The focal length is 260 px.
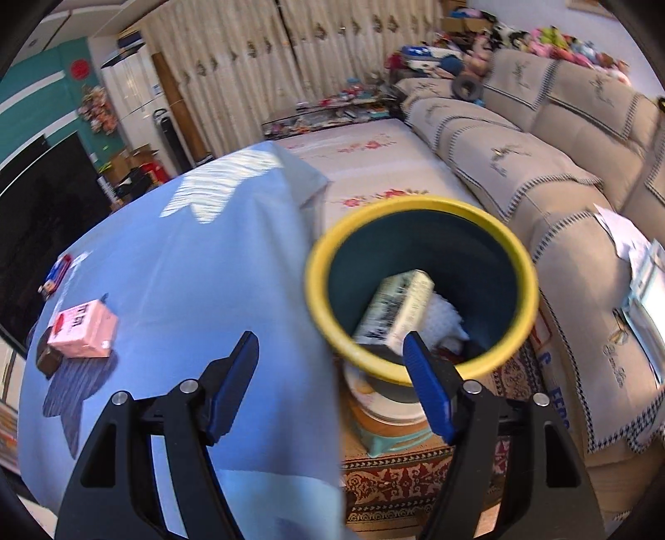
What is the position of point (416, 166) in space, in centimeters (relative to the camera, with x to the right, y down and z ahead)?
(49.3, -60.3, 132.0)

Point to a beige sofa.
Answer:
(540, 174)

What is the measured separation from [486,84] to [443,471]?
7.396 feet

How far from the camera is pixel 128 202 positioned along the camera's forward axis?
1571 mm

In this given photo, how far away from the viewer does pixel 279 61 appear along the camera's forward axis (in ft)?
6.301

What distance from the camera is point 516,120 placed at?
1051mm

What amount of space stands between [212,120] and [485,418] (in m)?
3.056

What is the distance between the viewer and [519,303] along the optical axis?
19.2 cm

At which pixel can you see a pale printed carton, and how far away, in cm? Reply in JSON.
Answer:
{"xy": [399, 307], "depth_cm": 31.4}

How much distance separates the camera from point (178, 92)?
74.00 inches

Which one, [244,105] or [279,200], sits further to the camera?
[244,105]

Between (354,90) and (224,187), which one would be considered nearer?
(224,187)

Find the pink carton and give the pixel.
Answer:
(82, 330)

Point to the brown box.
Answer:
(48, 359)

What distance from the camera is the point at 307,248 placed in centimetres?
29.0

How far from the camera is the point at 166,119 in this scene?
5.486 ft

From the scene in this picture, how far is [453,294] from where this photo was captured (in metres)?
0.356

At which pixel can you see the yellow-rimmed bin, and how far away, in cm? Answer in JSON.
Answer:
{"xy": [419, 211], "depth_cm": 30.8}

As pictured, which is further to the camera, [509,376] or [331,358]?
[509,376]

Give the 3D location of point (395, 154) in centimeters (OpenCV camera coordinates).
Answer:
(41.8, -74.5, 146.9)

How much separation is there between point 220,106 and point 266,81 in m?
0.552

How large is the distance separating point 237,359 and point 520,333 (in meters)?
0.206
